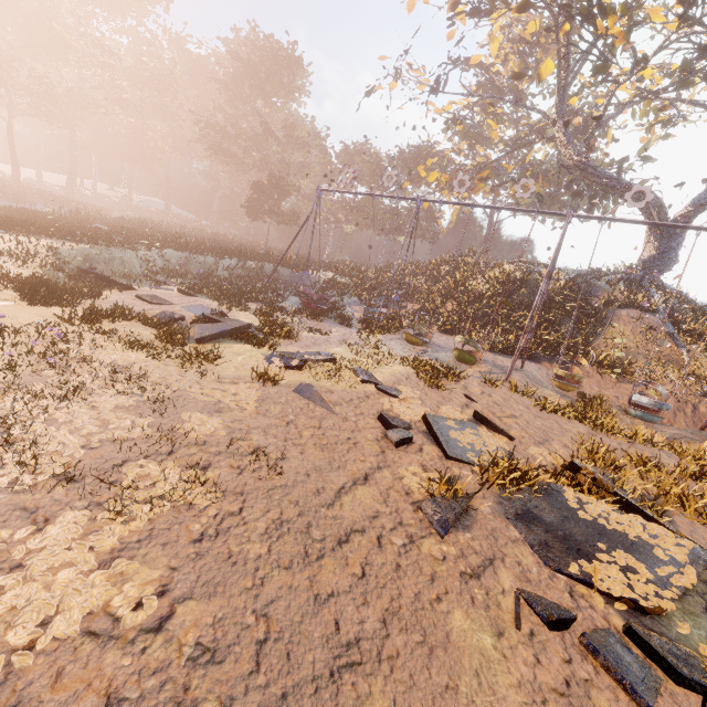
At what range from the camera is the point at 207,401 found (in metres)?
6.53

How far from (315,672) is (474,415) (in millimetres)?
7002

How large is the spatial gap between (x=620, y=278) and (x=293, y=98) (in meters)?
51.9

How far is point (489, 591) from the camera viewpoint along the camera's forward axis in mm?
4133

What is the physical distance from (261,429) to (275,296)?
1432 centimetres

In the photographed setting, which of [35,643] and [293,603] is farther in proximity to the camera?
[293,603]

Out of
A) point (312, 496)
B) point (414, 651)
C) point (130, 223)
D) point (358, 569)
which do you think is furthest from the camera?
point (130, 223)

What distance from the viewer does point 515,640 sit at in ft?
11.9

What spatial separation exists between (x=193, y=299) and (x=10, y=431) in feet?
37.9

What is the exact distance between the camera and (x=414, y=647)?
11.0 ft

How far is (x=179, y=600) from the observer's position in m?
3.02

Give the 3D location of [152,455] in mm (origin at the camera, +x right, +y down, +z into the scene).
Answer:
(-2668, 1359, 4703)

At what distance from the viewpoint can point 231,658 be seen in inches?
108

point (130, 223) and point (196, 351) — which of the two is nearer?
point (196, 351)

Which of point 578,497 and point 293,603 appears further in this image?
point 578,497

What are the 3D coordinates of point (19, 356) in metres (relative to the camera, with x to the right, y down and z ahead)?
(-6.26, 0.05, 6.62)

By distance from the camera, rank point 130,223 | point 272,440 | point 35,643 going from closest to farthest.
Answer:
1. point 35,643
2. point 272,440
3. point 130,223

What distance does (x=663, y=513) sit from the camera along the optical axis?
6117 mm

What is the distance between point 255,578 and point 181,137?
8182 centimetres

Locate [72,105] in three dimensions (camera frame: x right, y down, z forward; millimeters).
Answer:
(-36758, -32425, 46219)

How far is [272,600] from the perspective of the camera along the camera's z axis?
128 inches

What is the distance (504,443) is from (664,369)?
42.2 feet

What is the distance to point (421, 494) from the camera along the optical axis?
18.4 feet
